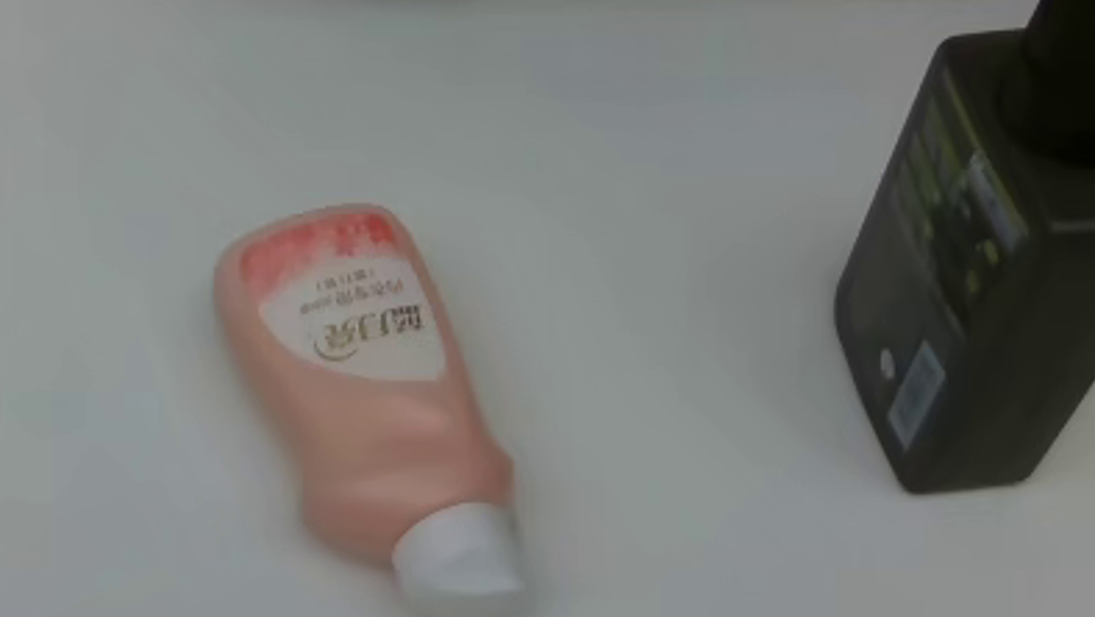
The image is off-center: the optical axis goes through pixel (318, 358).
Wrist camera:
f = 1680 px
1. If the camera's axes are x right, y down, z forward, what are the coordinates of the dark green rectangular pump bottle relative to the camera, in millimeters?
[145, -28, 345]
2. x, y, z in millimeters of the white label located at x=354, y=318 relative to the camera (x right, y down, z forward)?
[9, -11, 414]
